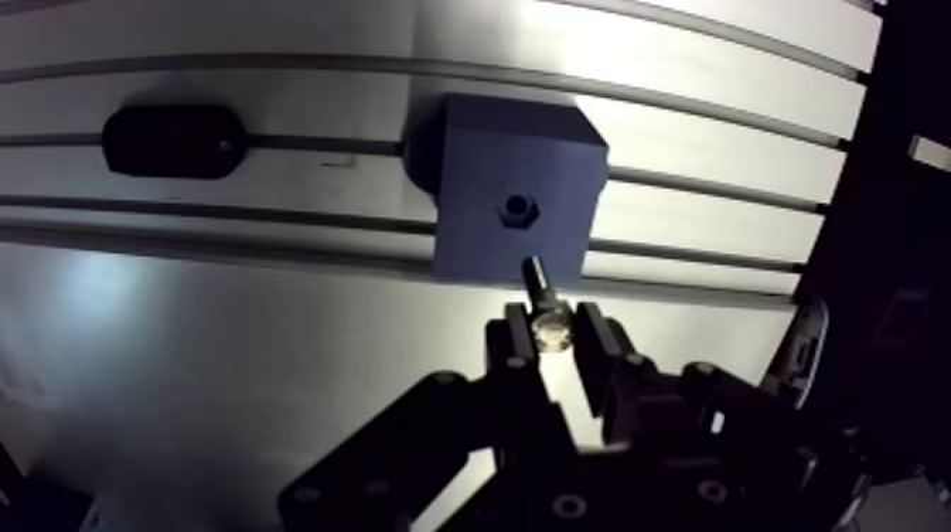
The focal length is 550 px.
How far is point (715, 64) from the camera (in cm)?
27.5
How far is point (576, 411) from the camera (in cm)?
40.6
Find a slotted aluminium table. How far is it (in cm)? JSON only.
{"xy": [283, 354], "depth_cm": 38.0}
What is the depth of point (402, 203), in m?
0.327
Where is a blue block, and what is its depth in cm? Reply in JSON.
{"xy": [513, 191], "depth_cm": 24.8}
